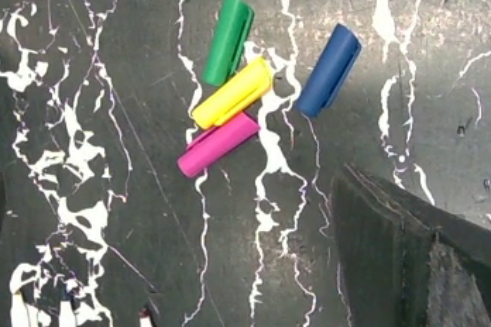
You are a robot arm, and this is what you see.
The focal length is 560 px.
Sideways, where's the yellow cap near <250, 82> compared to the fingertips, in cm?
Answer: 3 centimetres to the right
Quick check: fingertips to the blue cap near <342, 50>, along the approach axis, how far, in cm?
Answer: ~9 centimetres
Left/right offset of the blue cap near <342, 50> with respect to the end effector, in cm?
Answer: 7 centimetres to the right
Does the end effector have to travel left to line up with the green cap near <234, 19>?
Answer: no
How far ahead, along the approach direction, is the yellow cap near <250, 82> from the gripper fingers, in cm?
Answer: ~9 centimetres
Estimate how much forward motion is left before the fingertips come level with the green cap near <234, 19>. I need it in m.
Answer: ~0.11 metres
